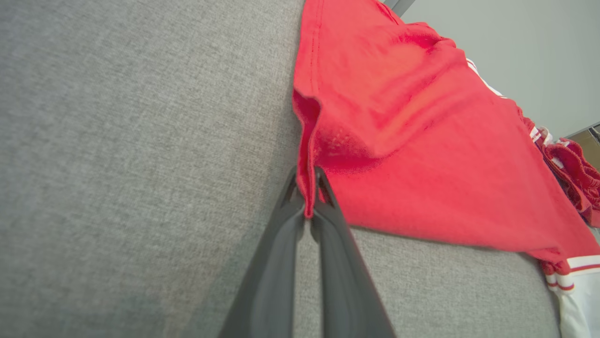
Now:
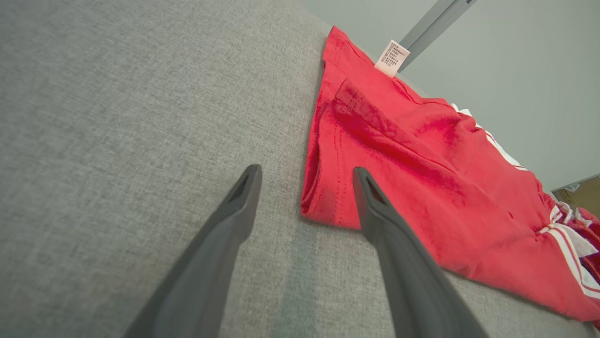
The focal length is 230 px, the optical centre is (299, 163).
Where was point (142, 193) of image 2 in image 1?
[173, 22]
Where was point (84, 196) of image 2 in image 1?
[132, 15]
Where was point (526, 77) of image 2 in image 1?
[514, 26]
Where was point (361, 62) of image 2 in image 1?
out of view
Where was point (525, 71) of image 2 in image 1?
[512, 19]
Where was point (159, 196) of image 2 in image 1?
[185, 27]
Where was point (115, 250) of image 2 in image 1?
[157, 50]
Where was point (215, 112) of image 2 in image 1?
out of view
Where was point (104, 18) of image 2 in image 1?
out of view
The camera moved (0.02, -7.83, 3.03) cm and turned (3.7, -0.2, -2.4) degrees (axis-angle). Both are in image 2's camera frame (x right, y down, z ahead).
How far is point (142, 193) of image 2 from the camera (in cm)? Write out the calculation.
Same point in image 1: (173, 22)
Lens distortion: small
Without the rotation = (173, 22) rotated by (-3.7, 0.2, 2.4) degrees = (184, 37)
Disparity in y = 37 − 193 = -156 px
Pixels from centre = 37 − 163 = -126 px
Depth = (focal length × move down − pixels from centre × move ahead) / disparity = (230 × (-7.83) − (-126) × 3.03) / (-156) = (-1800.9 − (-381.78)) / (-156) = -1419.12 / (-156) = 9.1 cm
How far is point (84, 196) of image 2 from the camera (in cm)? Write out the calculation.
Same point in image 1: (132, 15)
Lens distortion: too large to triangulate
Depth ≈ 7.8 cm
